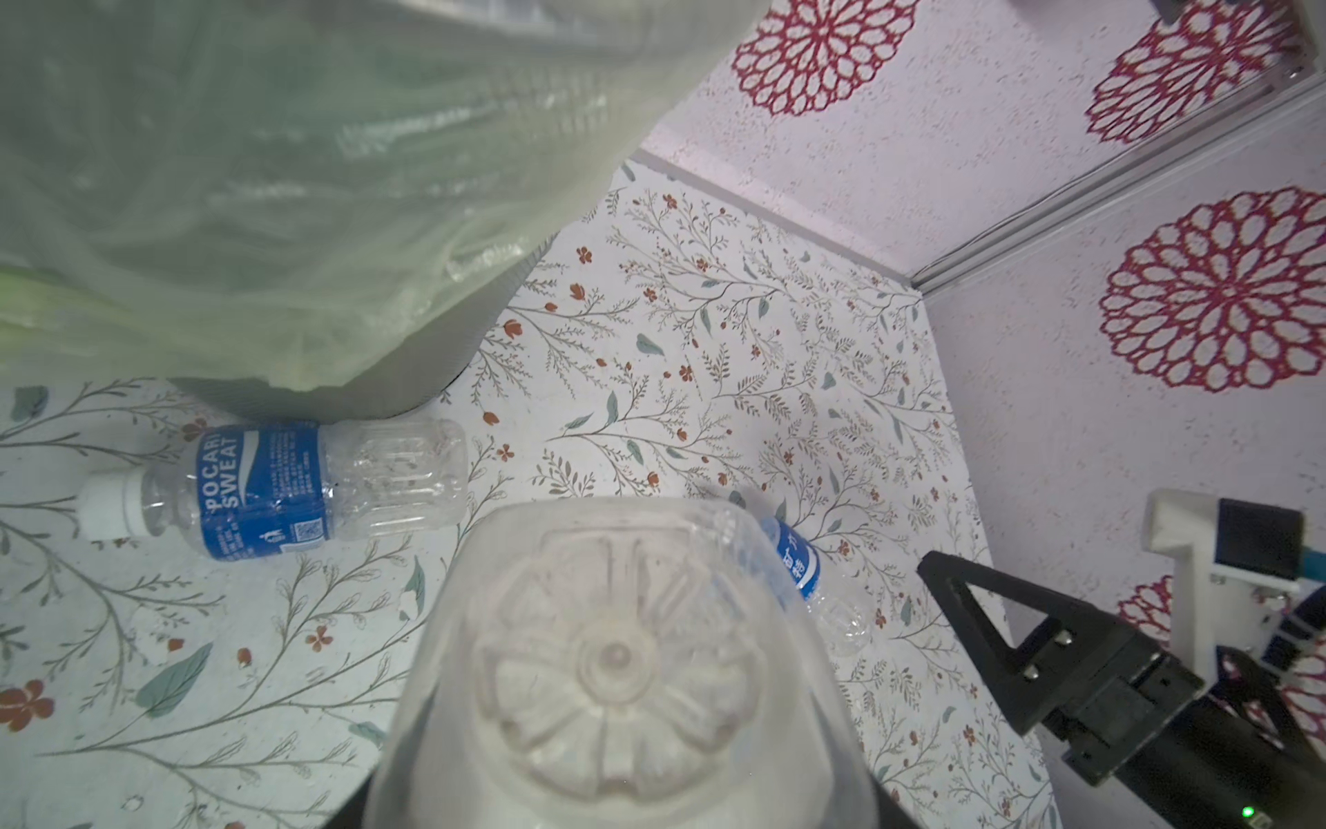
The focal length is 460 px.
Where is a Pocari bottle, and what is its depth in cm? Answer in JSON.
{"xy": [264, 490], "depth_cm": 21.2}
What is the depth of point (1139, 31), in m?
0.44
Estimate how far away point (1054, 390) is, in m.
0.61
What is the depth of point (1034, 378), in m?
0.63
